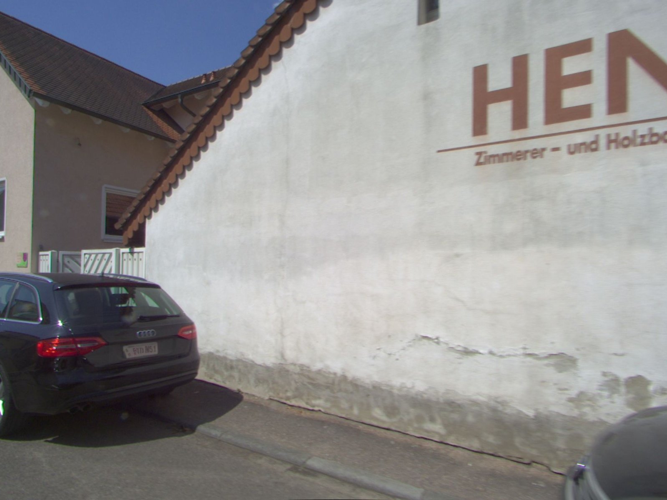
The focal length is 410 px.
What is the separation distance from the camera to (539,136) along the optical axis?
10.7 feet

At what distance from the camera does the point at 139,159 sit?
11.6 m

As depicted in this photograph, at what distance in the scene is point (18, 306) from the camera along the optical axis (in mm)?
4013

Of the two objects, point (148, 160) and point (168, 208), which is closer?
point (168, 208)

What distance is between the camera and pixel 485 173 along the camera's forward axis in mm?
3485

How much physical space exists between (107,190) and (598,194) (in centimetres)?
1122

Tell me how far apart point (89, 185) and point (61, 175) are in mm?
684

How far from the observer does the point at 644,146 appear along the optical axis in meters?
2.85

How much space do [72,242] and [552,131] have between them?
10.6 metres

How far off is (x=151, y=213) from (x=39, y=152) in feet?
17.6

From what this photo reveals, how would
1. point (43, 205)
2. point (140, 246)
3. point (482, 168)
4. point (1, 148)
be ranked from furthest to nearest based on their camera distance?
point (1, 148) > point (43, 205) > point (140, 246) > point (482, 168)

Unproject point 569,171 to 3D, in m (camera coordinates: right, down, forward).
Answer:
(1.81, -0.57, 3.14)

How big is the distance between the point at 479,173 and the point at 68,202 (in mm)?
10082

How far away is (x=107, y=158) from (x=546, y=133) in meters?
10.9

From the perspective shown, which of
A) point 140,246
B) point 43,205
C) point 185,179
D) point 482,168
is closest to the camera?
point 482,168

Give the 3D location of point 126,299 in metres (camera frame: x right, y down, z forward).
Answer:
(-2.46, 0.57, 4.87)

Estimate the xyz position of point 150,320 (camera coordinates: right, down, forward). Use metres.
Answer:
(-1.83, 0.68, 4.09)

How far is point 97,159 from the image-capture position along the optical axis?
34.7 feet

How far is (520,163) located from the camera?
3343 mm

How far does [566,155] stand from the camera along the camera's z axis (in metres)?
3.15

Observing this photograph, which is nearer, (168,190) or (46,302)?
(46,302)

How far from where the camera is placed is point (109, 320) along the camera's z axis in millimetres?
4556

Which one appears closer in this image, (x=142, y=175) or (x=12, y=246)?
(x=12, y=246)
